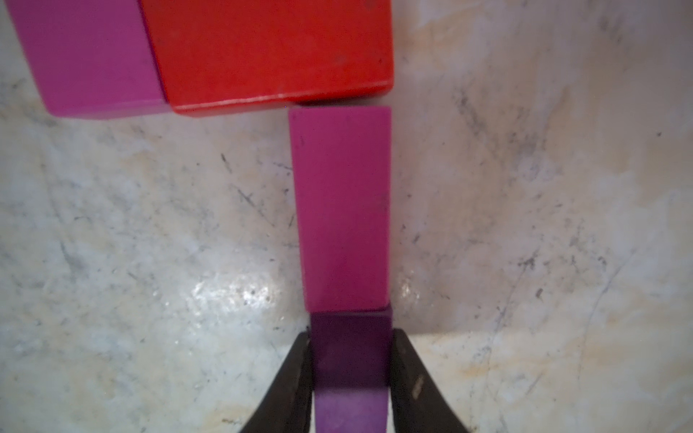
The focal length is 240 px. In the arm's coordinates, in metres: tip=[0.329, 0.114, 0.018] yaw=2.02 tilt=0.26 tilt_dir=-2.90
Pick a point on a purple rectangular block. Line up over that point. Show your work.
Purple rectangular block: at (350, 360)
Where the gripper would land: (348, 352)
Gap right in the image ~ 0.001 m
Gap up in the image ~ 0.002 m
Image right, in the arm's axes = (cos(yaw), sin(yaw)) = (cos(2.02), sin(2.02)) = (-0.434, 0.901)
Image up, in the arm's axes = (-sin(yaw), cos(yaw)) = (-0.901, -0.434)
Move = gap right * image right + gap up * image up = 0.001 * (-0.434, 0.901) + 0.002 * (-0.901, -0.434) = (-0.002, 0.000) m
Target = tip + move = (0.329, 0.114) + (-0.002, 0.000) = (0.327, 0.114) m
Distance to move = sqrt((-0.002)**2 + 0.000**2) = 0.002 m
Lined up already (within 0.02 m)? 0.002 < 0.02, so yes
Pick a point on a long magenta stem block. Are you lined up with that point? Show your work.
Long magenta stem block: at (341, 209)
Where the gripper would land: (348, 352)
Gap right in the image ~ -0.003 m
Gap up in the image ~ 0.055 m
Image right, in the arm's axes = (cos(yaw), sin(yaw)) = (cos(2.02), sin(2.02)) = (-0.434, 0.901)
Image up, in the arm's axes = (-sin(yaw), cos(yaw)) = (-0.901, -0.434)
Move = gap right * image right + gap up * image up = -0.003 * (-0.434, 0.901) + 0.055 * (-0.901, -0.434) = (-0.048, -0.027) m
Target = tip + move = (0.329, 0.114) + (-0.048, -0.027) = (0.281, 0.087) m
Distance to move = sqrt((-0.048)**2 + (-0.027)**2) = 0.055 m
Lined up (within 0.02 m)? 0.055 >= 0.02, so no
